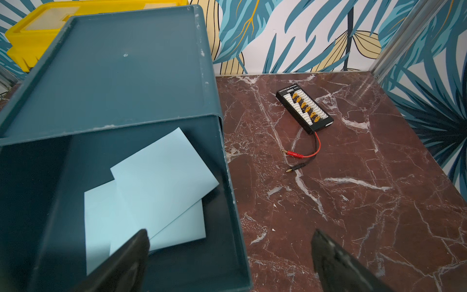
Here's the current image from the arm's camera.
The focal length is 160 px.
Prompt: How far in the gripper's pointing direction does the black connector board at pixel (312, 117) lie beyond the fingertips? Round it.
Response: It's 33 centimeters.

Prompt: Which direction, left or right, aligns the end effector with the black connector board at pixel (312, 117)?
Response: Right.

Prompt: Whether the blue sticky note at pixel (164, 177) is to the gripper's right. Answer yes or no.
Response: No.

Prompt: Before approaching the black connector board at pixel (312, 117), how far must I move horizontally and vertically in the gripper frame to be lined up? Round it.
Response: You'd move 20 centimeters right and 4 centimeters down.

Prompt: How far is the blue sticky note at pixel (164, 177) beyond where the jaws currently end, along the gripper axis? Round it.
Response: Approximately 7 centimeters.

